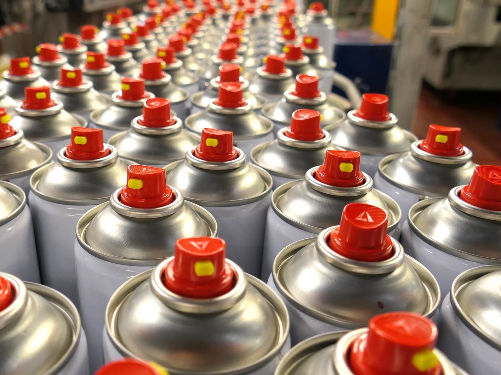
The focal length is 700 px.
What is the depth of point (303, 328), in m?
0.259
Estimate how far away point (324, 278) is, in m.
0.261
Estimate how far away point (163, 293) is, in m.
0.236
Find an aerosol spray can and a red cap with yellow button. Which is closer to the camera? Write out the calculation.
Aerosol spray can: pixel (129, 241), depth ≈ 28.6 cm
Red cap with yellow button: pixel (398, 356), depth ≈ 20.1 cm
Comparison: 20.1 < 28.6
Answer: red cap with yellow button
